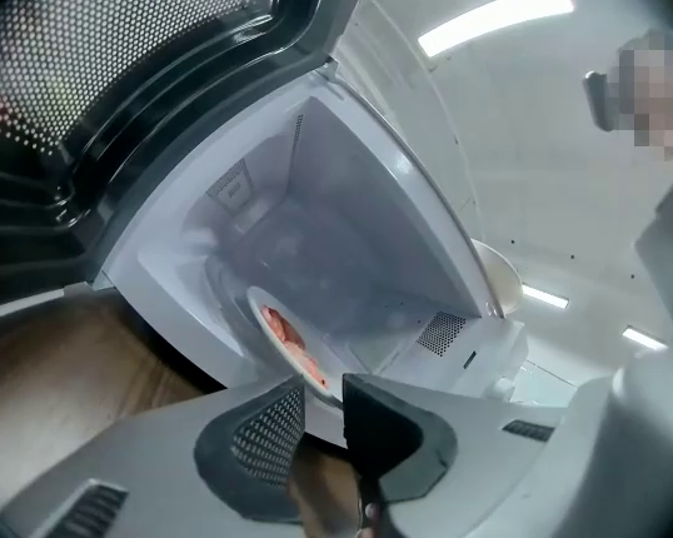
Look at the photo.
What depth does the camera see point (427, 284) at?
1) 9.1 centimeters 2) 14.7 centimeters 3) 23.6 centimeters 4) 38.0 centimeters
3)
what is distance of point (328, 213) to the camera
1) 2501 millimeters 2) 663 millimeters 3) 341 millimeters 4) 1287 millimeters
3)
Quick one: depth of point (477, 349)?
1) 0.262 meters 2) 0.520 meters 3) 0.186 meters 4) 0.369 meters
3)
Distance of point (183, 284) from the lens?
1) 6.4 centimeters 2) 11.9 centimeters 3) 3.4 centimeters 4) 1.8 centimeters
2)
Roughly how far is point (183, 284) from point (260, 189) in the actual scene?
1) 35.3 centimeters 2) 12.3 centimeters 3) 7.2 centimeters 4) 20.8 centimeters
4)
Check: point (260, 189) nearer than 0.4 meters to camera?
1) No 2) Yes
2)
